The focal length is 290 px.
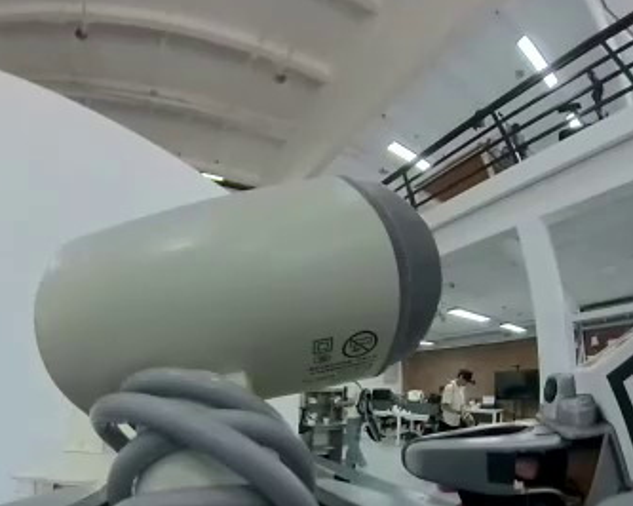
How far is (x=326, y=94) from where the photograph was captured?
5.707 meters

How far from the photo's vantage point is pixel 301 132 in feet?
20.350

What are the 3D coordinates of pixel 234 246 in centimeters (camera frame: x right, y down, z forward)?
(-2.7, -0.3, 9.6)

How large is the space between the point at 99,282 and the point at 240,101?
6.194 meters

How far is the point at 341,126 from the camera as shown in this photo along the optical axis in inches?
216.35

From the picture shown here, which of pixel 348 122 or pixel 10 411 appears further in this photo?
pixel 348 122

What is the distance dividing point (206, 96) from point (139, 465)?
624.3cm

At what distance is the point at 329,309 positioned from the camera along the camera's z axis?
0.101 m

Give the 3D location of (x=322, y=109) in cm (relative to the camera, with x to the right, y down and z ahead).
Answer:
(21.8, -275.5, 578.5)

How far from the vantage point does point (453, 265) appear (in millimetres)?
3693

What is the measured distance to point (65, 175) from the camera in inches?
48.69

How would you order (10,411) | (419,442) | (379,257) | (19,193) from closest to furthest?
(379,257), (419,442), (10,411), (19,193)

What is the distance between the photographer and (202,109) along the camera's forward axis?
16.914ft

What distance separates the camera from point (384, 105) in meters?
5.032

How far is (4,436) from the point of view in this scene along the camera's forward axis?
0.566 meters

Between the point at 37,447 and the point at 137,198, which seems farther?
the point at 137,198

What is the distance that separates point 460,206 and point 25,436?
12.979 ft

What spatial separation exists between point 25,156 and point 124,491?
1990 mm

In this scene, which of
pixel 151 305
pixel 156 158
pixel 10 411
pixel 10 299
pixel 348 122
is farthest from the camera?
pixel 348 122

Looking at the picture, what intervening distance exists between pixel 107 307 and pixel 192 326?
31 mm

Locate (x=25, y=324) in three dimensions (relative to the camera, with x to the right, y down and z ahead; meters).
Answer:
(-1.285, 0.236, 0.834)

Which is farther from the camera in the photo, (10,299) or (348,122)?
(348,122)

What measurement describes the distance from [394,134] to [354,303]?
6790 mm
